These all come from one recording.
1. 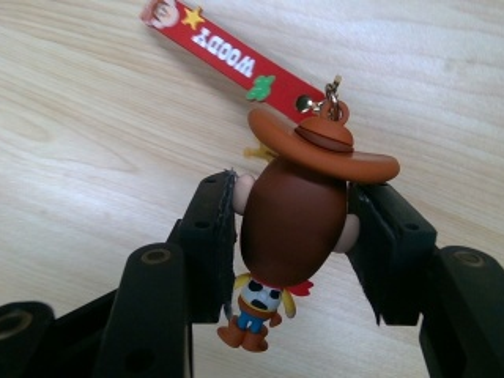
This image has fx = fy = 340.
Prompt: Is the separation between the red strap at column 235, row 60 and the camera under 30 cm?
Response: Yep.

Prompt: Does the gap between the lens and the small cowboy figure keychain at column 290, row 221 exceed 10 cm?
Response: Nope.

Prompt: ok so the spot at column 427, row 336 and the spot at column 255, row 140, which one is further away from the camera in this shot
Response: The spot at column 255, row 140.

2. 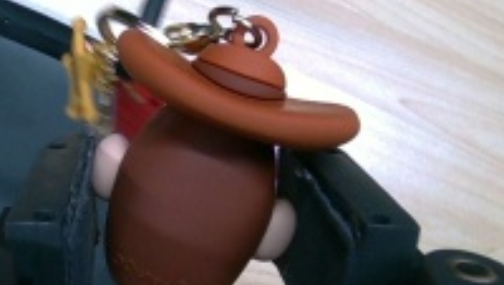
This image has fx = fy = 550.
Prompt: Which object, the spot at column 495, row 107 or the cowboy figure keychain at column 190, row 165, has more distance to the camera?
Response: The spot at column 495, row 107.

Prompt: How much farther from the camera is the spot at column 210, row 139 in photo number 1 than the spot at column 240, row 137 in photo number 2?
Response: 9.3 cm.

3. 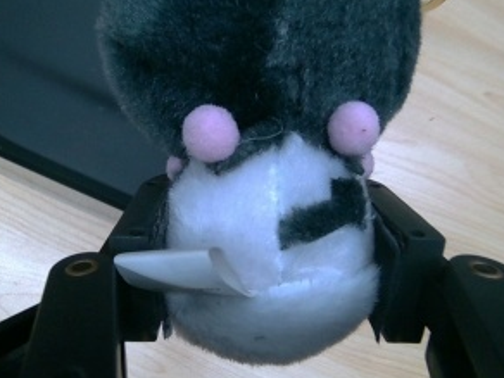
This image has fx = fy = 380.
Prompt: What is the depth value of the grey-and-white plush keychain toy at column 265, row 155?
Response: ~7.3 cm.

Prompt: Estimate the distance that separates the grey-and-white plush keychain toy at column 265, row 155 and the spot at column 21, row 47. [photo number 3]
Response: ~26.7 cm.

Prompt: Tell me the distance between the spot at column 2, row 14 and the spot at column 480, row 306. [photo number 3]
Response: ~32.5 cm.

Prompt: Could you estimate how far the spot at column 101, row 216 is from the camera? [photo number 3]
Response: ~26.2 cm.

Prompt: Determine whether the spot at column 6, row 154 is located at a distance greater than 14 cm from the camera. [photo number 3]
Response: Yep.

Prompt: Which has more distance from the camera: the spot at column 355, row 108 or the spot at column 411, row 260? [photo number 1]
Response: The spot at column 355, row 108.

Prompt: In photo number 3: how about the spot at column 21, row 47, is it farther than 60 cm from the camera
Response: Nope.

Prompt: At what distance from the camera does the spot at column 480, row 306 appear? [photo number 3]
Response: ~6.2 cm.

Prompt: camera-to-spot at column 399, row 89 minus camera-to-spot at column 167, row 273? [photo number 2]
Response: ~26.1 cm.

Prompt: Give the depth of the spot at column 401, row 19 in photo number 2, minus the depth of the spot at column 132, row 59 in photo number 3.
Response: 28.3 cm.

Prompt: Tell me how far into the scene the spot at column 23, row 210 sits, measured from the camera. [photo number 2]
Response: ~7.1 cm.

